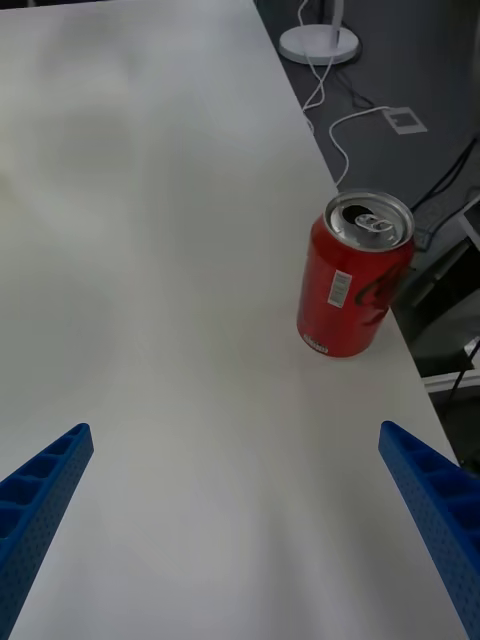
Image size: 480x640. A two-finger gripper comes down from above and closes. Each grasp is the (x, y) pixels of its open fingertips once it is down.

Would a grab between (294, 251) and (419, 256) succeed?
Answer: Yes

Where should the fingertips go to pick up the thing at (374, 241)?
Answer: [[293, 242], [424, 274]]

